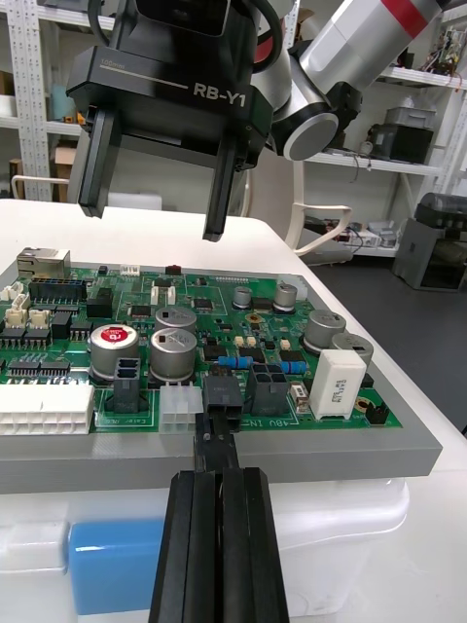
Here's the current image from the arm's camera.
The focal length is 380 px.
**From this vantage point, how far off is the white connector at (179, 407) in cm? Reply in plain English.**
12.5 centimeters from the camera.

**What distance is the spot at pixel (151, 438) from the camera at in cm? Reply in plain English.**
The depth is 12.5 centimeters.

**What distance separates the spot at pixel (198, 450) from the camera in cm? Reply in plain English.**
Roughly 11.2 centimeters.

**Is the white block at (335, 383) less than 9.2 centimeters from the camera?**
no

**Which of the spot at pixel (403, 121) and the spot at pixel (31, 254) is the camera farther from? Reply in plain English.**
I'd go with the spot at pixel (403, 121).

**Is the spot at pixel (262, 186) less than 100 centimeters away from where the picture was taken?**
no

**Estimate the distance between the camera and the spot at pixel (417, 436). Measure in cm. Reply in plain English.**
Estimated at 14.0 centimeters.

